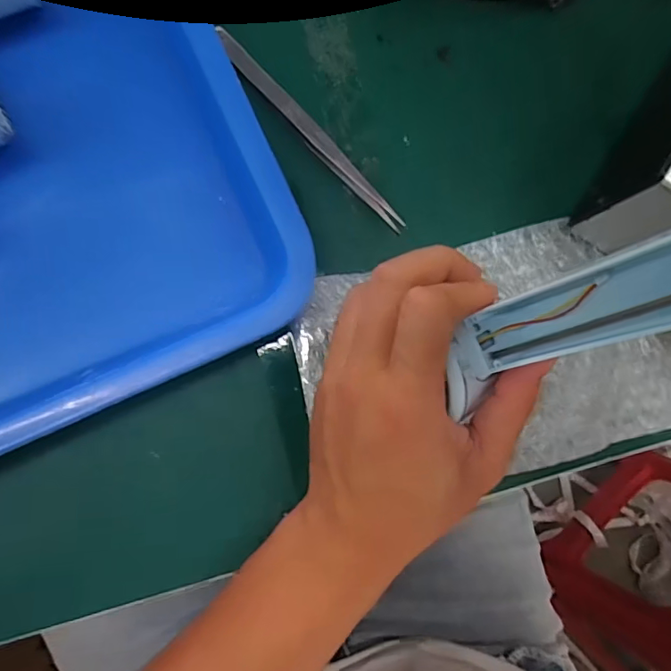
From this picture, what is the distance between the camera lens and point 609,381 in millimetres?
279

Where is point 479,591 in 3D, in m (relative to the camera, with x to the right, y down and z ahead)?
(0.115, 0.203, 0.414)

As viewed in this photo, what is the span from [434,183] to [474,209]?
0.026 meters

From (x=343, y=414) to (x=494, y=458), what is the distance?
0.213 feet

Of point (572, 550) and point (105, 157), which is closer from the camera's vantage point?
point (105, 157)

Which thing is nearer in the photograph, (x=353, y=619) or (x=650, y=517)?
(x=353, y=619)

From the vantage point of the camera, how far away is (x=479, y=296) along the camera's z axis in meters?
0.201

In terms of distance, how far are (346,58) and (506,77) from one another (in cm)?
8.9

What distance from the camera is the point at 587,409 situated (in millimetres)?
270

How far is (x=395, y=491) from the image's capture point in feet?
0.669

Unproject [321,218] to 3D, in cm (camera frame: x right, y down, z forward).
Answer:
(-0.8, -6.4, 28.3)

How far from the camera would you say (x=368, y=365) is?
20.2 cm

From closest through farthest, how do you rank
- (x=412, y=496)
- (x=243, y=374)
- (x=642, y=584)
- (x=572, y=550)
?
(x=412, y=496) → (x=243, y=374) → (x=572, y=550) → (x=642, y=584)

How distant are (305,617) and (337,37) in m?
0.293

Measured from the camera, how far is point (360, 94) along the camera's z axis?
287 mm

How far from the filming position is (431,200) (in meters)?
0.288

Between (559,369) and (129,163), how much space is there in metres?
0.255

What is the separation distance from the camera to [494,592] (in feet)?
1.359

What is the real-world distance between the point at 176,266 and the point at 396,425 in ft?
0.539

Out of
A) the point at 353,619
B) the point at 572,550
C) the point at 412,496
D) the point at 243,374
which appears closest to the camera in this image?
the point at 412,496

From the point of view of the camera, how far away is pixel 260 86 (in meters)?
0.276

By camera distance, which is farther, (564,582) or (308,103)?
(564,582)

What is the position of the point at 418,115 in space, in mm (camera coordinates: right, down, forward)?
(46, -122, 289)
